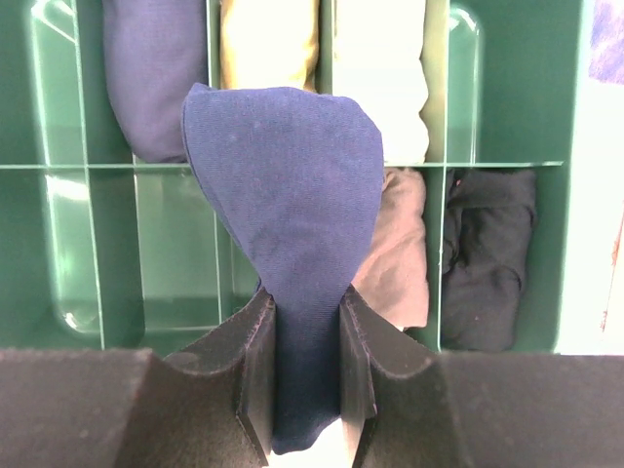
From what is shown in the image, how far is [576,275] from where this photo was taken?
0.295m

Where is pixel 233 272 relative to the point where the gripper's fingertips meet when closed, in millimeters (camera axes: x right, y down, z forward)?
(-48, 2, 89)

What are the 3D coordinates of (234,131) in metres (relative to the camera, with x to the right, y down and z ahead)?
(-0.024, -0.033, 0.119)

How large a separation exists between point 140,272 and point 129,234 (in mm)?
32

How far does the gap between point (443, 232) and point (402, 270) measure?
0.123ft

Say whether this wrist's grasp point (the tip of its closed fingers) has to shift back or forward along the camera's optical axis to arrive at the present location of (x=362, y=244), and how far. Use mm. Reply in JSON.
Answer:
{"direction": "back", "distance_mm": 26}

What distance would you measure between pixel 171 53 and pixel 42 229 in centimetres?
13.3

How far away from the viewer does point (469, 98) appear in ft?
0.859

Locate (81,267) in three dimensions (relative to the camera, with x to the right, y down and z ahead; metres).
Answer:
(-0.152, 0.019, 0.249)

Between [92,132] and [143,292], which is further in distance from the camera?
[143,292]

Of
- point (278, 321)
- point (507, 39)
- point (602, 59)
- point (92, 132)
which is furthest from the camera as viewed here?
point (602, 59)

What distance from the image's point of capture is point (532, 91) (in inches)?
8.48

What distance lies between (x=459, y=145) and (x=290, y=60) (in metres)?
0.136

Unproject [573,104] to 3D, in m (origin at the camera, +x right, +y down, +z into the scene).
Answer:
(0.130, -0.067, 0.189)

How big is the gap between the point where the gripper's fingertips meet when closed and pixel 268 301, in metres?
0.038

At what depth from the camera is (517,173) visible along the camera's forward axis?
0.201 meters

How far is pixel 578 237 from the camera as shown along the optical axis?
0.291 meters

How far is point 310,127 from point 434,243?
11.9 cm

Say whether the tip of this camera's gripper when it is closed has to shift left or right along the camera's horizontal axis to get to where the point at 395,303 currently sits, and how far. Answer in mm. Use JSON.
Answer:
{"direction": "right", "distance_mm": 46}

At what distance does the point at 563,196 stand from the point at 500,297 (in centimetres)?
6.4

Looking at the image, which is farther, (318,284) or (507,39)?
(507,39)

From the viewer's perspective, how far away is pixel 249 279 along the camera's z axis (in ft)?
0.812

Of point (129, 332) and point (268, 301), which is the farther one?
point (129, 332)

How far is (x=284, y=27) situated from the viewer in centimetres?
19.4

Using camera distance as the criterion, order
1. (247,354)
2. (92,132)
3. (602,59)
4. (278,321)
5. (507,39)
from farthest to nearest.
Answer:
(602,59) > (507,39) > (92,132) > (278,321) > (247,354)

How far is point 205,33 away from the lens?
0.185m

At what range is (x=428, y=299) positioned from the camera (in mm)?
214
